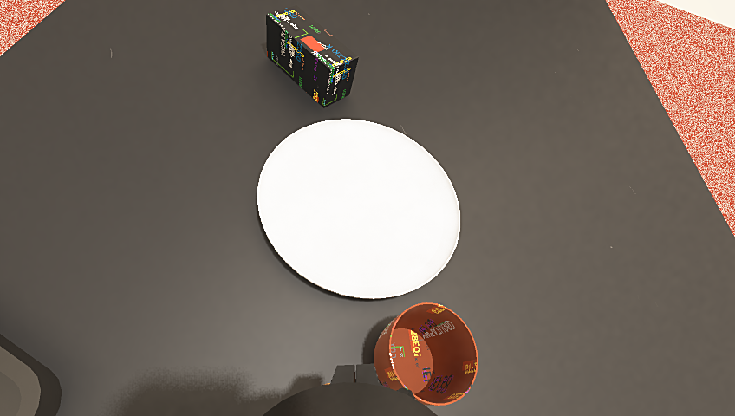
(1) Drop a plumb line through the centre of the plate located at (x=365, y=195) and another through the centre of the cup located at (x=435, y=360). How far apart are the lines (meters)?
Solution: Approximately 0.154 meters
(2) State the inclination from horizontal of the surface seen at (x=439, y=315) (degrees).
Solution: Approximately 89 deg
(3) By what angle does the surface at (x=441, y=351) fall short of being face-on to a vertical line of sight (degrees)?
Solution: Approximately 81 deg
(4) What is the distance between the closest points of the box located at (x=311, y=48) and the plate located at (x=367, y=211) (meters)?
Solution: Approximately 0.034 meters
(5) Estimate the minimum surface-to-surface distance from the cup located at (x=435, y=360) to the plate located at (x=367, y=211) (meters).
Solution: Approximately 0.021 meters
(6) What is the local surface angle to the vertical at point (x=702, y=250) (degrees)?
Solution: Approximately 90 deg
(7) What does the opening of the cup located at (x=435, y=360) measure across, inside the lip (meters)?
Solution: Approximately 0.062 meters
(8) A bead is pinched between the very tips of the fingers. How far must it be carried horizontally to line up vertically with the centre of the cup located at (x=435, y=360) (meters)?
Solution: Approximately 0.067 meters
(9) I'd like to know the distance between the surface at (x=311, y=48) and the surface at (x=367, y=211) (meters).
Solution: Approximately 0.191 meters
